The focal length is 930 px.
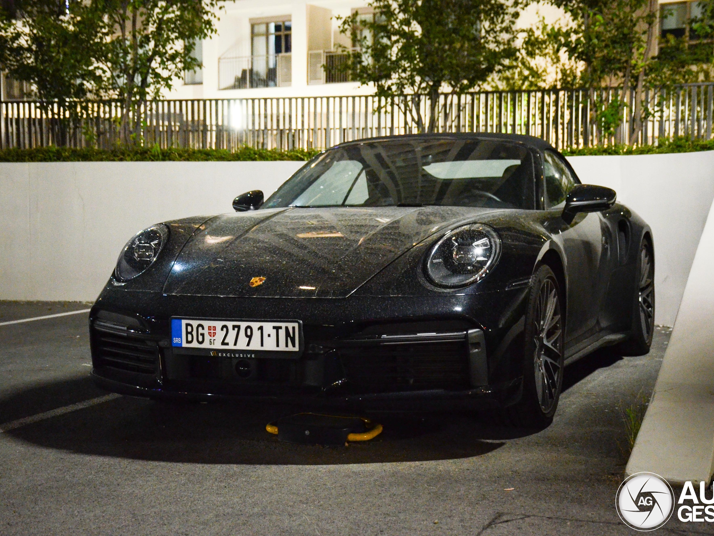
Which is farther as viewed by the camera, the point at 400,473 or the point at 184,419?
the point at 184,419

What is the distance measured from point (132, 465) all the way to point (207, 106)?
886 cm

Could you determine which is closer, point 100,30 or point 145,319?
point 145,319

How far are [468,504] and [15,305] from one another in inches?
280

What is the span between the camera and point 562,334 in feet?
13.3

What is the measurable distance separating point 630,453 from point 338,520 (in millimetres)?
1138

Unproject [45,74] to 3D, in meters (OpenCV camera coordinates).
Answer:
(-4.40, -2.72, 13.13)

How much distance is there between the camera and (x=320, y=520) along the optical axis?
280 cm

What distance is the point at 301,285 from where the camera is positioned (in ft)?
11.3

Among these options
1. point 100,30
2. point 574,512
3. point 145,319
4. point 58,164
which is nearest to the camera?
point 574,512

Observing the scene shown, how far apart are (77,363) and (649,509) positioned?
12.8 feet

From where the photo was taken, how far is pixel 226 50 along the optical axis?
2937 centimetres

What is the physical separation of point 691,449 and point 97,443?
2.27 m

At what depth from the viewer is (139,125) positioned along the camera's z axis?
11.6 metres

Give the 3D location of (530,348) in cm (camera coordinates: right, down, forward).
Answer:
(66, 30, 354)

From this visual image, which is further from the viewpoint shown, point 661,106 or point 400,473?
point 661,106

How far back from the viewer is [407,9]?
12202mm

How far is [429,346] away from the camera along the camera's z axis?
3298 mm

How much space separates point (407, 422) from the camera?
399 centimetres

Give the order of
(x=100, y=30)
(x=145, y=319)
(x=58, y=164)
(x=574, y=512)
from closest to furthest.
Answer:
(x=574, y=512) → (x=145, y=319) → (x=58, y=164) → (x=100, y=30)

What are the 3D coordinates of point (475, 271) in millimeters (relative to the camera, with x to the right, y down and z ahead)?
(439, 11, 3454)

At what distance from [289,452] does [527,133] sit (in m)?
7.27

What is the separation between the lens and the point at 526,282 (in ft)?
11.7
